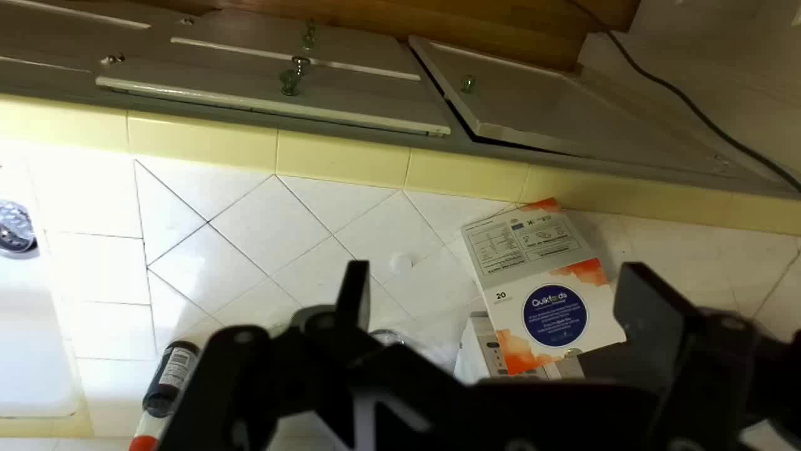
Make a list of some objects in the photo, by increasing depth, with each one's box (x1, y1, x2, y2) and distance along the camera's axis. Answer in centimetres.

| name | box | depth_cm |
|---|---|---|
| white orange cardboard box | [461, 199, 625, 375] | 49.7 |
| grey cabinet door | [96, 45, 450, 136] | 63.2 |
| black bottle | [143, 341, 200, 418] | 65.1 |
| grey cabinet door | [0, 0, 187, 71] | 70.4 |
| metal sink drain | [0, 200, 36, 254] | 78.4 |
| white sink | [0, 158, 78, 417] | 79.9 |
| grey cabinet door | [410, 36, 751, 178] | 84.2 |
| grey cabinet door | [171, 9, 421, 80] | 95.1 |

